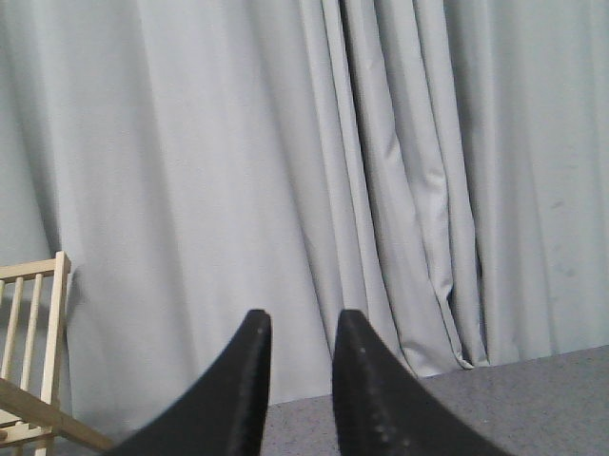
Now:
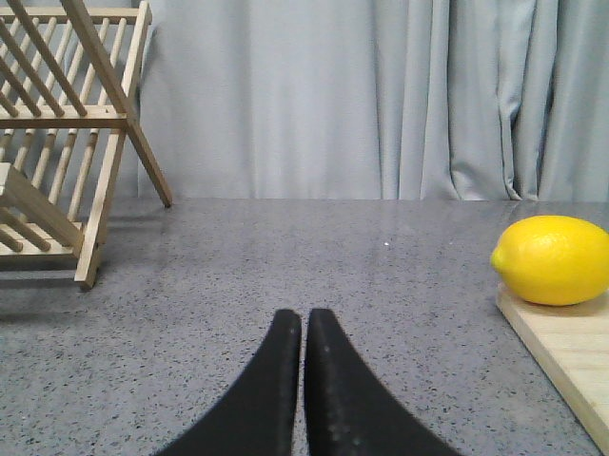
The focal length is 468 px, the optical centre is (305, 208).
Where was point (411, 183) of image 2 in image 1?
hidden
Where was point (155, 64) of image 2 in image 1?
[80, 307]
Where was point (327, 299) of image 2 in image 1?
out of view
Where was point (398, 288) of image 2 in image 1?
out of view
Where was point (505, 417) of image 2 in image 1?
out of view
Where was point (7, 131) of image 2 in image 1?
out of view
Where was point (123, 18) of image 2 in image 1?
[38, 274]
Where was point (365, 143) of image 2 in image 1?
[312, 340]
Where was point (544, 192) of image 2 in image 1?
[494, 357]
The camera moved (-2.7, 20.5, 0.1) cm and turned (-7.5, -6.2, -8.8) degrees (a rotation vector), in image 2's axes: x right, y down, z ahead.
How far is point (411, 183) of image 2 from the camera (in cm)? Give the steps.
Same point in image 1: hidden, so can't triangulate
Depth by eye ≈ 71.2 cm
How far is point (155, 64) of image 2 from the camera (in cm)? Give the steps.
Same point in image 1: (80, 307)
Lens distortion: small
Without the rotation = (80, 307) rotated by (7.5, 6.2, 8.8) degrees = (135, 212)
Shift in y = 212 - 64 = 148 px
Pixels from centre = 212 - 208 = 4 px
Depth = (focal length × move down - pixels from centre × move ahead) / shift = (468 × 20.5 - 4 × 0.1) / 148 = (9594 - 0.4) / 148 = 9593.6 / 148 = 64.8 cm
